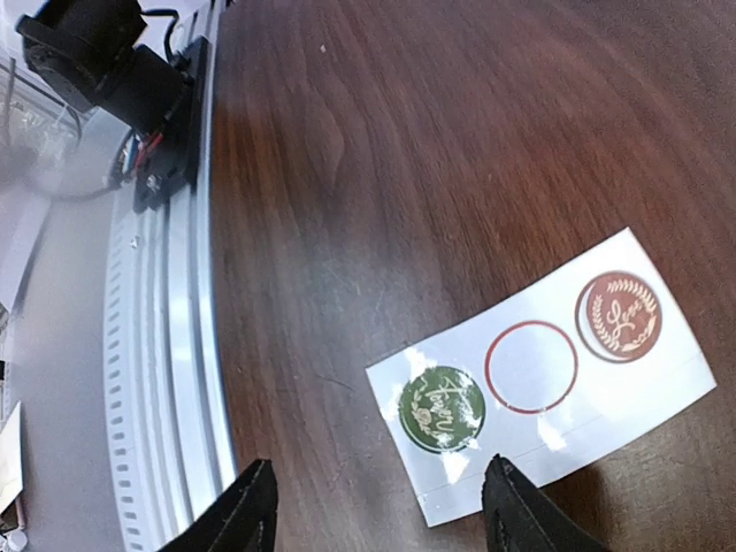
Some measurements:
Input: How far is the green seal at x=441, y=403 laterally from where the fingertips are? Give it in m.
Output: right: 0.023
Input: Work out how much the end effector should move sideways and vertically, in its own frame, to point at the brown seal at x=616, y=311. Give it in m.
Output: right: 0.083 / up: 0.028
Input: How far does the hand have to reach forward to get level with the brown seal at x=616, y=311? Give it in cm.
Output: 4.0
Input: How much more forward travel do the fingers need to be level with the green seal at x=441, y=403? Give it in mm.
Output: 44
